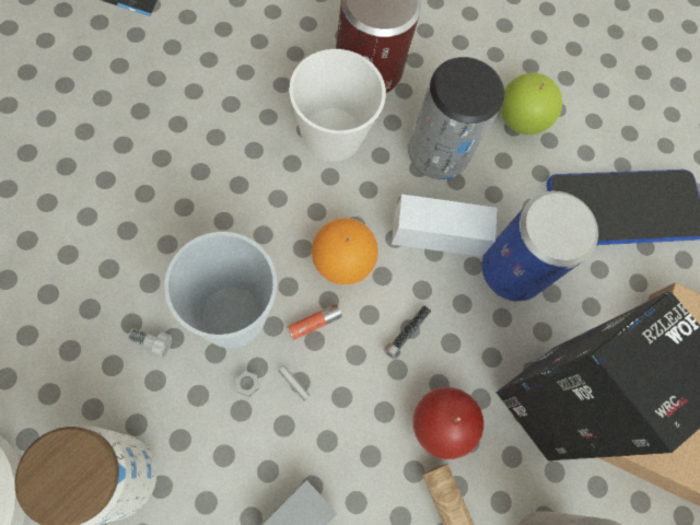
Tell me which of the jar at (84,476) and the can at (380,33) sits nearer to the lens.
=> Checking the jar at (84,476) against the can at (380,33), the one with less depth is the jar.
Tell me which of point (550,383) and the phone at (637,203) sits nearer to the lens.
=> Checking point (550,383) against the phone at (637,203), the one with less depth is point (550,383).
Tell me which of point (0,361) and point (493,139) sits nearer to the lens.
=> Checking point (0,361) against point (493,139), the one with less depth is point (0,361).
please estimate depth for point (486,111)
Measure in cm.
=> Relative to the camera, point (486,111) sits at a depth of 57.5 centimetres.
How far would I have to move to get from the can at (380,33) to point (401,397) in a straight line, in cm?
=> The straight-line distance between the can at (380,33) and point (401,397) is 33.1 centimetres.
